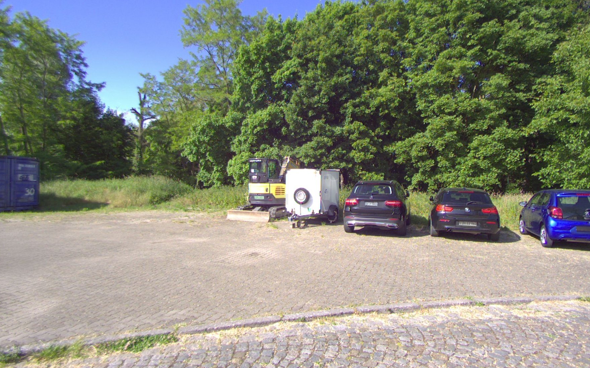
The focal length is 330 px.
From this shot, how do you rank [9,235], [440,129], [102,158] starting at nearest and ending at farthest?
1. [9,235]
2. [440,129]
3. [102,158]

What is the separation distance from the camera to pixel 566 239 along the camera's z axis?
920 cm

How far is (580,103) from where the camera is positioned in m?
14.8

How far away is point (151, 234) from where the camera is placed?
9.54 meters

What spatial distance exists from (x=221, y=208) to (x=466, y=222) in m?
11.7

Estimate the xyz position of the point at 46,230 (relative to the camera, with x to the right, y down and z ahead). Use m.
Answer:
(-7.43, 1.36, 9.84)

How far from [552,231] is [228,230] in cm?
880

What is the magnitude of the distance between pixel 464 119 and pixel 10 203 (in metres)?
27.0

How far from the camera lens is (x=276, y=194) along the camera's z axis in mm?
14395

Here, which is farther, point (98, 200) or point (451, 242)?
point (98, 200)

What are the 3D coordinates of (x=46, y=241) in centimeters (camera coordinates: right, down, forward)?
(-612, 136, 810)

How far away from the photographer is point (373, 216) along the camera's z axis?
9.30 meters

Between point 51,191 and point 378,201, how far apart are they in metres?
18.9

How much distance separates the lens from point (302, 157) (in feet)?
73.4

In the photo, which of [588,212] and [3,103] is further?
[3,103]

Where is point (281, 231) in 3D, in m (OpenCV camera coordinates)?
(-0.43, 1.42, 10.11)

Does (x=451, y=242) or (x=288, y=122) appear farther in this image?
(x=288, y=122)

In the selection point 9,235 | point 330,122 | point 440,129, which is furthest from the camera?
point 330,122

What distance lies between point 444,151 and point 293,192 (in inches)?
515

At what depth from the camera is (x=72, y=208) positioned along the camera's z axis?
16.3 metres

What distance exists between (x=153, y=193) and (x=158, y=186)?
2.50ft

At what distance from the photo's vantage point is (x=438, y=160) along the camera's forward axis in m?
21.7

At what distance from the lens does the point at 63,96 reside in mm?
31765
